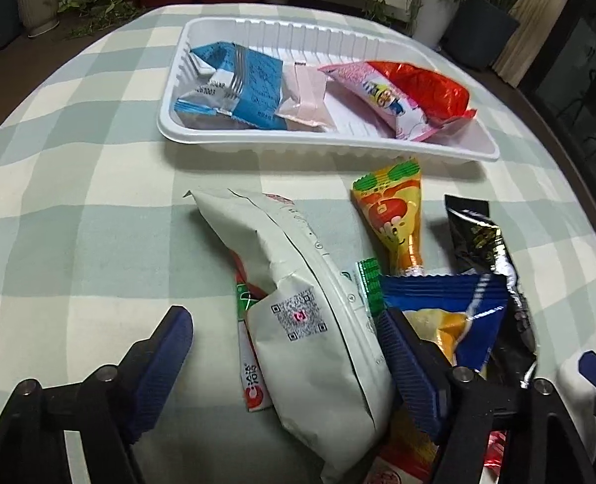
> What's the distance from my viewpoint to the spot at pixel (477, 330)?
11.4 centimeters
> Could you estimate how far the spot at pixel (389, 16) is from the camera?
142.6 centimeters
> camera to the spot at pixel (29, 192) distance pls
14.7 centimeters
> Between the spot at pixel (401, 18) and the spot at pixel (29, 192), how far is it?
203.5 centimeters
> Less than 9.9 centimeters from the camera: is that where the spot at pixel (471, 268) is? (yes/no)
no
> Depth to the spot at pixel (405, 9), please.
136.6 centimeters
